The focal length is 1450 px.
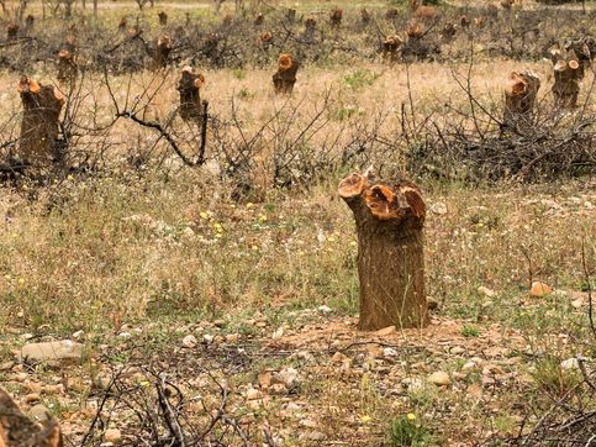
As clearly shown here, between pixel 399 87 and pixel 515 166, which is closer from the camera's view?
pixel 515 166

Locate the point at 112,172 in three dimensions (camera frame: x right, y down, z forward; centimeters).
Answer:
(-137, -38, 1088)

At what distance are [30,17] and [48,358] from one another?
2747 cm

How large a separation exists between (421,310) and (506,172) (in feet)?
15.7

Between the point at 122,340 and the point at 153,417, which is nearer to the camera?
the point at 153,417

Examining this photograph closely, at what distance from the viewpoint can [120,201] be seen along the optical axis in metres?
10.1

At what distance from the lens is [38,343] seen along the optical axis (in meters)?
6.89

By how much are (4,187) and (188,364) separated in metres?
4.66

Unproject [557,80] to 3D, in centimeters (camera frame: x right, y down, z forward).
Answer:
(266, -146, 1479)

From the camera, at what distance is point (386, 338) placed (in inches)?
266

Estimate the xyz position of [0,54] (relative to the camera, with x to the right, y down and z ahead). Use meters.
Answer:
(-4.78, -2.71, 23.70)

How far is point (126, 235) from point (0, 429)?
674 cm

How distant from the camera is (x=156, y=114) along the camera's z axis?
555 inches

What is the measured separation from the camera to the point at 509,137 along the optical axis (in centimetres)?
1198

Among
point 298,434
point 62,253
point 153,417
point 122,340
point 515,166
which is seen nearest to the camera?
point 153,417

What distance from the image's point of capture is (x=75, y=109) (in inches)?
495

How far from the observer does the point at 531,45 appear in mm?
24682

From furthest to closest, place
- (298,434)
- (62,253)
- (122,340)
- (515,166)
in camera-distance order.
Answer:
(515,166), (62,253), (122,340), (298,434)

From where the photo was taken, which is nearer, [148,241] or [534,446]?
[534,446]

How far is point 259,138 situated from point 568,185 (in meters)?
2.67

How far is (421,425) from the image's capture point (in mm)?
5499

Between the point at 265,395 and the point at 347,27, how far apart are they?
25.6 m

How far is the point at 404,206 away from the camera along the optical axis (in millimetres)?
6742
